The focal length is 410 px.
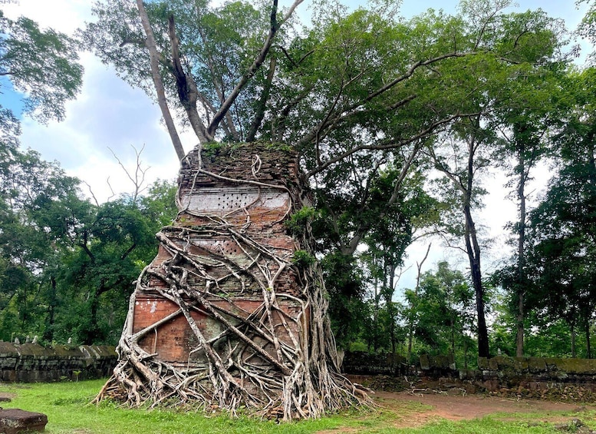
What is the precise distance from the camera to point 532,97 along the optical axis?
10.6 meters

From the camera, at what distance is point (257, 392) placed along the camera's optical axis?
20.1ft

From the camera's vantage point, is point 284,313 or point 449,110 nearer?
point 284,313

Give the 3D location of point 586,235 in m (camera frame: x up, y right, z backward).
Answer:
(-0.50, 7.86, -11.30)

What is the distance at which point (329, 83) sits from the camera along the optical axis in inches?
478

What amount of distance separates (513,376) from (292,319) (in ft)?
20.7

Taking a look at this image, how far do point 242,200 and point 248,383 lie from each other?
3.93 metres

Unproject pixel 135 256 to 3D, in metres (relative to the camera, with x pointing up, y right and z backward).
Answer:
(-1.57, -6.42, -16.36)

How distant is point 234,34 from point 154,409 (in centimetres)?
1118

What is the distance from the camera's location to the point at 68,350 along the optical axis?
9789 millimetres

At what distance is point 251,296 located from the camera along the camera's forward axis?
7020 millimetres

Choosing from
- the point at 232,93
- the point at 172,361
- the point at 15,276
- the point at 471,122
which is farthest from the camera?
the point at 15,276

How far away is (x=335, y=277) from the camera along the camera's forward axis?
38.1ft

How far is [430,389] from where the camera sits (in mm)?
10055

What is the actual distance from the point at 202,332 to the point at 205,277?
3.24 ft

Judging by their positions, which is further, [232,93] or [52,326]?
[52,326]

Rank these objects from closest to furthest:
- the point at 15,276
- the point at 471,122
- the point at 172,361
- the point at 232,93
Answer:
the point at 172,361, the point at 232,93, the point at 471,122, the point at 15,276

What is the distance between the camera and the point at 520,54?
1240cm

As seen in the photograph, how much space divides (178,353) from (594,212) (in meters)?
10.6

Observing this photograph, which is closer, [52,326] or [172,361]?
[172,361]

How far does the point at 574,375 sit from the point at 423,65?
8881mm

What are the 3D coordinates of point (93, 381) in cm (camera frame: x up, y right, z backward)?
(-391, -486, -988)

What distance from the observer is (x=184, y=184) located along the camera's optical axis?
9.31 metres
